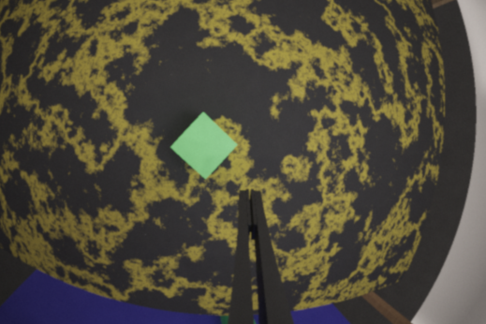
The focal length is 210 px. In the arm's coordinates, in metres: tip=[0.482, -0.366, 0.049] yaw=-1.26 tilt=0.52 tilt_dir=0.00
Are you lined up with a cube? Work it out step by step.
Cube: at (203, 145)
Going straight down, the gripper lands at: (222, 165)
Error right in the image ≈ -0.022 m
Error up in the image ≈ 0.025 m
Image right, in the arm's axes = (cos(yaw), sin(yaw)) = (cos(-1.26), sin(-1.26)) = (0.306, -0.952)
Image up, in the arm's axes = (-sin(yaw), cos(yaw)) = (0.952, 0.306)
Move = error right × image right + error up × image up = -0.022 × (0.306, -0.952) + 0.025 × (0.952, 0.306) = (0.017, 0.029) m
Target = tip + move = (0.482, -0.366) + (0.017, 0.029) = (0.499, -0.337) m
Length of the move = √(0.017² + 0.029²) = 0.034 m
Lined up (within 0.02 m)? 0.034 ≥ 0.02, so no
